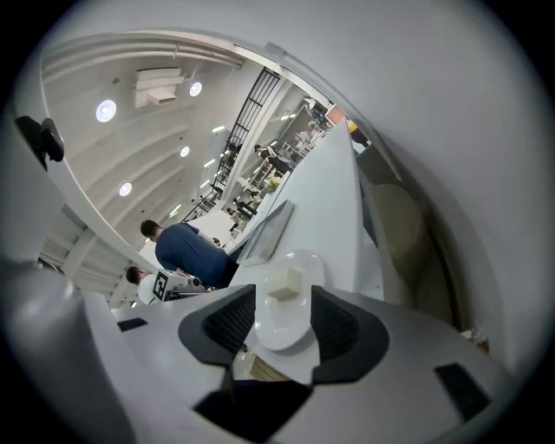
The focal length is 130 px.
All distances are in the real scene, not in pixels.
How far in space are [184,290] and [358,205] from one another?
0.383 meters

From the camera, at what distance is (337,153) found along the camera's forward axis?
1.268 ft

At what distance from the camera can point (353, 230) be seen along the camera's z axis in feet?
0.520

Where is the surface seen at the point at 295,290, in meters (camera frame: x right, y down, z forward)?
(0.020, 0.094, 0.165)

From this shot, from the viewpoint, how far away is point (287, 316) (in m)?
0.153

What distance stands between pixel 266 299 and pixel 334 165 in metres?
0.386

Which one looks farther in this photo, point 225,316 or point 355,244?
point 355,244

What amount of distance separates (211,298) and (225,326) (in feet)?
0.061

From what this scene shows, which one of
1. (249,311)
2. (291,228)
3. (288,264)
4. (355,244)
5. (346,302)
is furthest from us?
(291,228)

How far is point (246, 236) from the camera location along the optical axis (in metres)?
0.841

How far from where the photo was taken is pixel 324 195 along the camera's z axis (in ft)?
0.961

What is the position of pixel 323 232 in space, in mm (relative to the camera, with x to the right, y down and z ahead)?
(73, 20, 212)

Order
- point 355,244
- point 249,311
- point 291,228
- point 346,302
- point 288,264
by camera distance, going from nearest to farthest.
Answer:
point 346,302 → point 249,311 → point 355,244 → point 288,264 → point 291,228

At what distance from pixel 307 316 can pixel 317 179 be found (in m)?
0.380

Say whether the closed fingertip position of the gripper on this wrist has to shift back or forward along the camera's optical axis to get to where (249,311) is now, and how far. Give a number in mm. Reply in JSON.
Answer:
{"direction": "back", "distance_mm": 23}

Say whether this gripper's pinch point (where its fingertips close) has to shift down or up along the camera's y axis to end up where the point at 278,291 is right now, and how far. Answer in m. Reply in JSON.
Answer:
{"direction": "down", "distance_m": 0.052}

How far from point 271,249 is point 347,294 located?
27.6 cm

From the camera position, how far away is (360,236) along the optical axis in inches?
5.83

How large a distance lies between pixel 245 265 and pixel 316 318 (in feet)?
1.390

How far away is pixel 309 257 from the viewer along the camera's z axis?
0.197 m

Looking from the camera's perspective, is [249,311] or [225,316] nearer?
[225,316]

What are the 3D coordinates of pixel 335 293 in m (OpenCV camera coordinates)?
(0.034, 0.045, 0.071)

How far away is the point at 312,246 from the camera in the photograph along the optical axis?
21.4 centimetres

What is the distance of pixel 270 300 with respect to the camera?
8.23 inches

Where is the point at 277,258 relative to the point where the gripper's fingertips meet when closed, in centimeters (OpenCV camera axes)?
(-0.1, 3.6, 19.5)

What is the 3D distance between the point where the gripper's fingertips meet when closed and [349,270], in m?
0.085

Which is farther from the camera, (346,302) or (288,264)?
(288,264)
